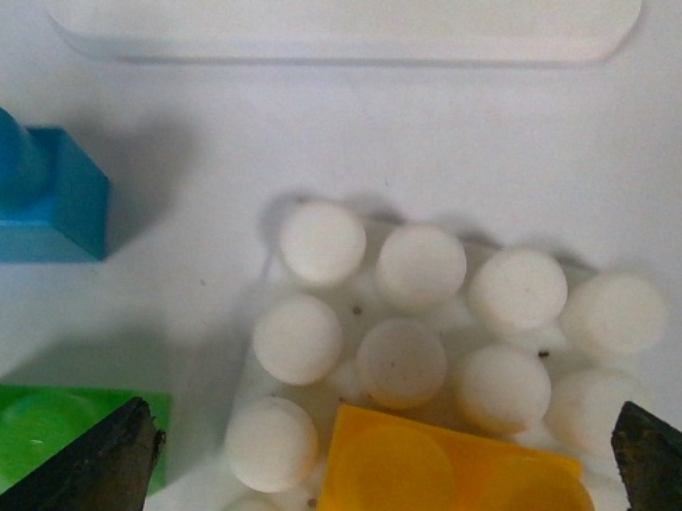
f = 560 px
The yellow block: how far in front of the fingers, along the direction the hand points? 0.007 m
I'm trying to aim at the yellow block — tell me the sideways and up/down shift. 0.030 m to the right, 0.032 m down
